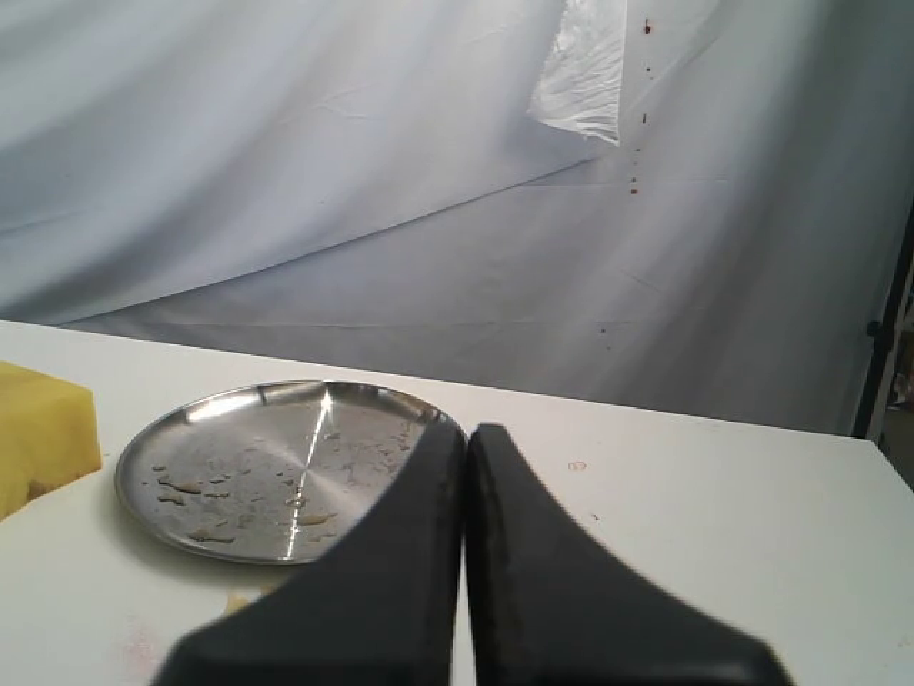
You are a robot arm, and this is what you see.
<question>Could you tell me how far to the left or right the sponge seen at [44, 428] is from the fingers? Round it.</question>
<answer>Laterally, the sponge seen at [44, 428] lies away from the gripper tips by 26 cm to the left.</answer>
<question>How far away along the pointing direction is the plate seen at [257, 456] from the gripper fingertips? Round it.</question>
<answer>Measured along the approach axis, the fingertips are short of the plate seen at [257, 456] by 35 cm.</answer>
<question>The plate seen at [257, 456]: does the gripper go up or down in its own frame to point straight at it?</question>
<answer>In the gripper's frame, pointing straight at the plate seen at [257, 456] requires the gripper to move down.</answer>
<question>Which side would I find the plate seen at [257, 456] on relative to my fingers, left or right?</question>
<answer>In the photo, the plate seen at [257, 456] is found to the left of the gripper.</answer>
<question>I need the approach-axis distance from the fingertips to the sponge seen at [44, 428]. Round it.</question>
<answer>The sponge seen at [44, 428] lies ahead of the gripper tips, along the gripper axis, by 30 cm.</answer>
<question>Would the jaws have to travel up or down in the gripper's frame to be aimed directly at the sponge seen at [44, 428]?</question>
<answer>To aim directly at the sponge seen at [44, 428], the end effector must shift, in its own frame, down.</answer>
